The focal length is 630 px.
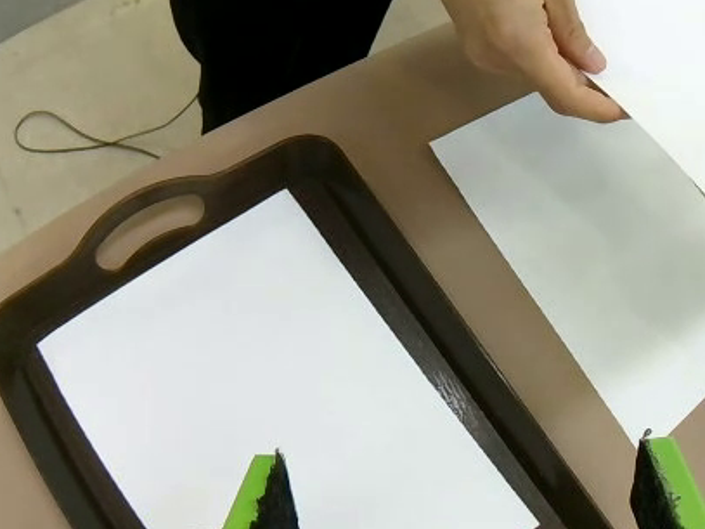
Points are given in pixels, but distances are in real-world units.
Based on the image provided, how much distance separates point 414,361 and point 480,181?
155 millimetres

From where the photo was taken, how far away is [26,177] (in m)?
1.341

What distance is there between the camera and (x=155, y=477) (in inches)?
14.72

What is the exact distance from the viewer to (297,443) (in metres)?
0.394

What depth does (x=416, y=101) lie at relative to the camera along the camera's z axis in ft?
1.627

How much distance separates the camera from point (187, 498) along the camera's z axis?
1.222ft

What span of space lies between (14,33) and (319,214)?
1473 mm

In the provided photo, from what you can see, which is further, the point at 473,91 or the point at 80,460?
the point at 473,91

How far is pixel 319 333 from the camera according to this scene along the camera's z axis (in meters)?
0.419

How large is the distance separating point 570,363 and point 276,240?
0.233m

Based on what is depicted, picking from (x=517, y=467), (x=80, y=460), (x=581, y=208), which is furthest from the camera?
(x=581, y=208)

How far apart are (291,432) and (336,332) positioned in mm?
74

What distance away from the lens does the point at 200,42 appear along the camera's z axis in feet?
2.308

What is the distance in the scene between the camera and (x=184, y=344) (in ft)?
1.325

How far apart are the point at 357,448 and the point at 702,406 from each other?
0.932 ft

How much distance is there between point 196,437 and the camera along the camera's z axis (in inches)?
15.19

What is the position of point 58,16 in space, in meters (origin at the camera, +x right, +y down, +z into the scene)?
(-0.813, -0.660, 1.487)

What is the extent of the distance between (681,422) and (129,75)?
4.708 feet

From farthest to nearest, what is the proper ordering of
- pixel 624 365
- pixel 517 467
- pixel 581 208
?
pixel 581 208 → pixel 624 365 → pixel 517 467

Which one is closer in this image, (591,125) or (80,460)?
(80,460)

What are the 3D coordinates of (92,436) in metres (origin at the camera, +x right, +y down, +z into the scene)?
(-0.171, 0.110, 0.376)

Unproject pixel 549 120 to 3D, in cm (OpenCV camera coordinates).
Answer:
(16.7, -12.4, 50.9)

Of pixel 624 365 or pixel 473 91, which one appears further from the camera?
pixel 473 91
